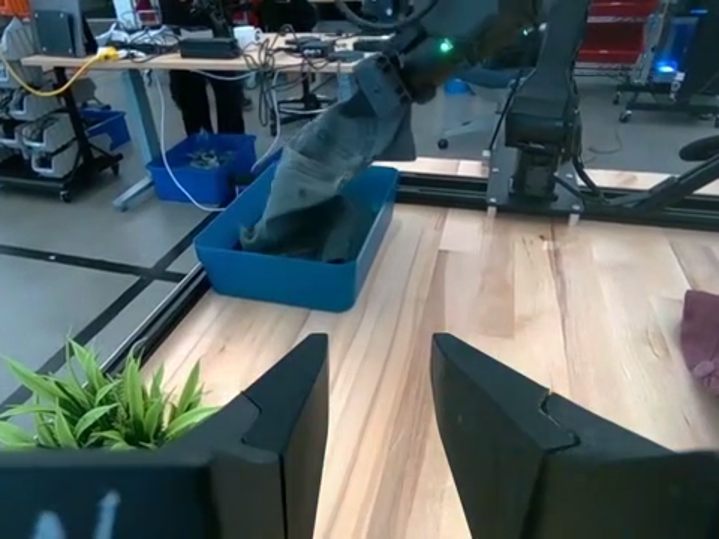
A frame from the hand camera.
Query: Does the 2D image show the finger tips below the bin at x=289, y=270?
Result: Yes.
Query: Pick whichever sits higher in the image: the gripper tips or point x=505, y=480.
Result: The gripper tips.
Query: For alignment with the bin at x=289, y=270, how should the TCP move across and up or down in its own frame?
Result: Left: 6.3 centimetres; down: 11.7 centimetres.
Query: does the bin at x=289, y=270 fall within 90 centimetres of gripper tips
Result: Yes.
